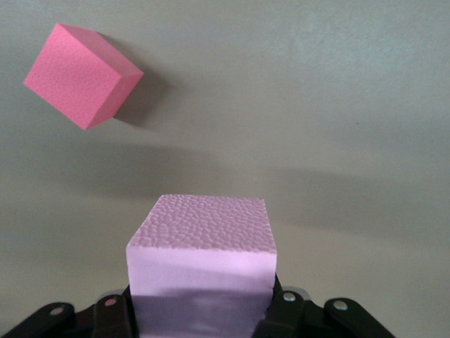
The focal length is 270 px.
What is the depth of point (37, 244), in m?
0.353
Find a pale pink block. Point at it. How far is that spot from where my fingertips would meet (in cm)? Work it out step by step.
Where the fingertips would meet: pixel (208, 269), depth ≈ 16.4 cm
Pale pink block: pixel (202, 251), depth ≈ 10.4 cm
Forward = object depth − fingertip depth = 10.4 − 16.4 = -6.0 cm
Right of the fingertips ≈ 0.1 cm
Down from the fingertips ≈ -2.9 cm
Straight-line distance = √(forward² + right² + down²) = √((-6.0)² + 0.1² + (-2.9)²) = 6.7 cm
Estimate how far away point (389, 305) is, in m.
0.375
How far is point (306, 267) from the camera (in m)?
0.355
